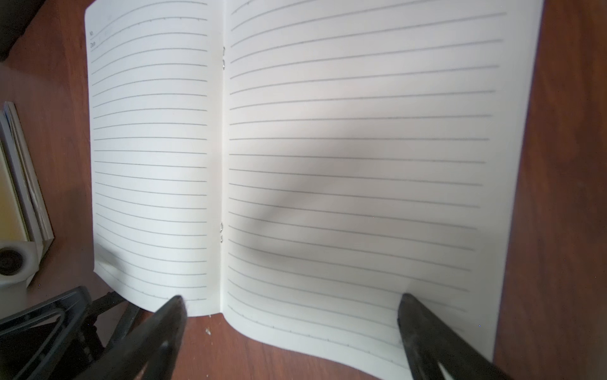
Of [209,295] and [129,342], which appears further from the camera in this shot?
[209,295]

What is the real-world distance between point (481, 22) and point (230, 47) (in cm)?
11.8

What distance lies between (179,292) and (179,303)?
6.5 cm

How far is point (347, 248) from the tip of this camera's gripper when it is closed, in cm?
3.5

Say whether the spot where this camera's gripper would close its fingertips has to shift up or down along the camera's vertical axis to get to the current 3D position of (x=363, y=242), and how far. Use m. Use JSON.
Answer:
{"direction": "up", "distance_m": 0.027}

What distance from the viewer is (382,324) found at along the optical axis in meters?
0.10

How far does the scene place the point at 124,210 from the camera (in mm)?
163

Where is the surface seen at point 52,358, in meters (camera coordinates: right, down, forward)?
(-0.141, 0.094, 0.124)

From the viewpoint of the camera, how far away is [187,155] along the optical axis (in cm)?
13.8

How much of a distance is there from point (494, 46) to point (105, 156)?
0.812ft

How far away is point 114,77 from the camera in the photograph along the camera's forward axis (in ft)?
0.53

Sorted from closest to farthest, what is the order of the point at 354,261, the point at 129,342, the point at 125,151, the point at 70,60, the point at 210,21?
the point at 129,342 < the point at 354,261 < the point at 210,21 < the point at 125,151 < the point at 70,60

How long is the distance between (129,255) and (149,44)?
0.468 feet

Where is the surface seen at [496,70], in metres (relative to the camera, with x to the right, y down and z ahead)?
(0.073, -0.039, 0.077)

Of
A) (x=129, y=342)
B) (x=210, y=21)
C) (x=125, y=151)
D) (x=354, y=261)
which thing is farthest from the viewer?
(x=125, y=151)

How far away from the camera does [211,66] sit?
132 mm

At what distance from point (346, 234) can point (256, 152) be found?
0.205 ft

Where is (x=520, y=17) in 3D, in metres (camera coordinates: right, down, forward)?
(0.079, -0.055, 0.074)

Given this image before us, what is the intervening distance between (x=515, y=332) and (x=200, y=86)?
186mm

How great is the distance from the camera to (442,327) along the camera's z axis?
0.240 feet

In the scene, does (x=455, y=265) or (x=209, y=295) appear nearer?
(x=455, y=265)

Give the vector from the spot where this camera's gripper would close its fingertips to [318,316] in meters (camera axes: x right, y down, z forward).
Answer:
(0.012, 0.010, 0.012)

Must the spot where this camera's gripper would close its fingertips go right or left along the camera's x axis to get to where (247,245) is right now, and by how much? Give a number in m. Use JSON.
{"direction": "left", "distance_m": 0.028}

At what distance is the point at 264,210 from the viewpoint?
11.9 centimetres

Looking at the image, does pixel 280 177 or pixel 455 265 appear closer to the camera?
pixel 455 265

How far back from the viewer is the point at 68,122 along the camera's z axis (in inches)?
8.65

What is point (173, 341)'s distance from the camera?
85 mm
